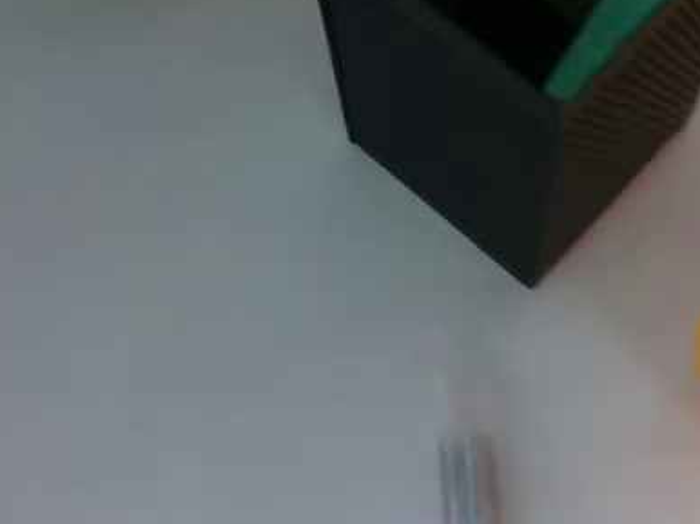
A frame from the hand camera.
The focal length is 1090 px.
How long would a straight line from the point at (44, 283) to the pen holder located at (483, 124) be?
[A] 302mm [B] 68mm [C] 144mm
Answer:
C
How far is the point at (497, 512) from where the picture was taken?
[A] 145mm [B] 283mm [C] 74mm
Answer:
B
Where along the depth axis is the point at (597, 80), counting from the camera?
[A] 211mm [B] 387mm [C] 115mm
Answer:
A
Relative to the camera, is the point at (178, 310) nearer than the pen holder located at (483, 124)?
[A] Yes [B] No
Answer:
B
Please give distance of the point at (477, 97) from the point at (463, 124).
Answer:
18mm
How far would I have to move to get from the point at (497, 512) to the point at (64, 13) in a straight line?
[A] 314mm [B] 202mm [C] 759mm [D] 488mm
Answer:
B
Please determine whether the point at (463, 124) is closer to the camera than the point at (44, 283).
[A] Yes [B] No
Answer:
A
